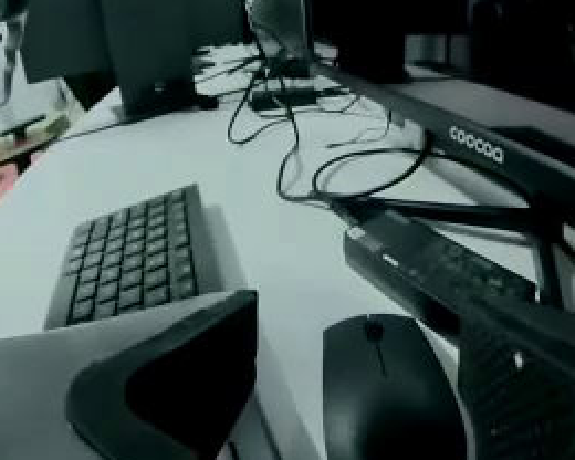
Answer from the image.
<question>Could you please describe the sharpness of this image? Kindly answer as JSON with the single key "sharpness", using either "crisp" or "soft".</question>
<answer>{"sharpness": "soft"}</answer>
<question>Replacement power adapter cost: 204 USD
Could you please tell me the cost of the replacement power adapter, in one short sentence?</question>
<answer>The replacement power adapter costs 204 USD.</answer>
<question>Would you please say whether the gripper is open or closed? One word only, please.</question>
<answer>Open</answer>
<question>Along the viewing direction, how far away is pixel (60, 306) (millimeters)? Number only.</question>
<answer>233</answer>
<question>Does the gap between the lens and the keyboard located at (138, 255) exceed 400 mm? Return a boolean.</question>
<answer>false</answer>
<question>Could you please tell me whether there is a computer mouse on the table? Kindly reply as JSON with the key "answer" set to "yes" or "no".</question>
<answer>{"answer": "yes"}</answer>
<question>Compute the depth of pixel (483, 120) in camera coordinates. Report lengths in millimeters. Number only.</question>
<answer>152</answer>
